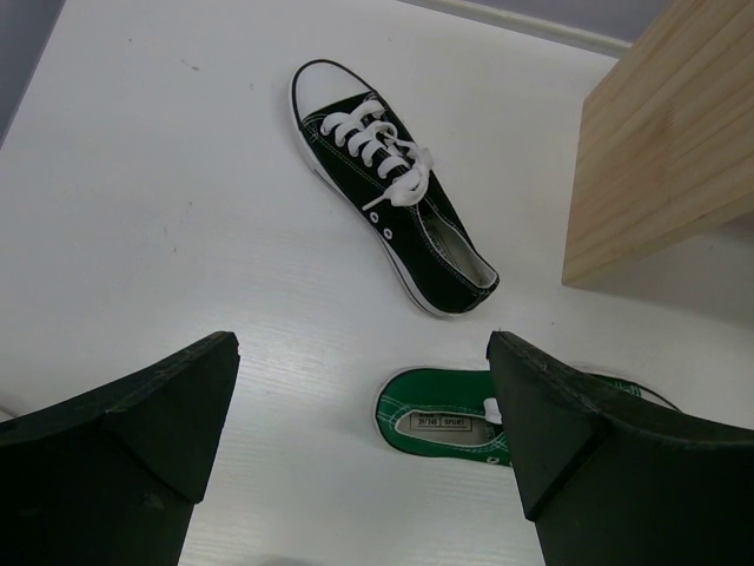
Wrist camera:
Q: Would the green shoe at (x=436, y=413) be described as being to the right of the gripper? Answer yes or no.
A: Yes
Q: Are the jaws located left of the black shoe at (x=355, y=142) in this frame? Answer yes or no.
A: No
Q: Which way, up or down in the image, would the green shoe at (x=436, y=413) have to slide to end up at the black shoe at (x=355, y=142)?
A: up
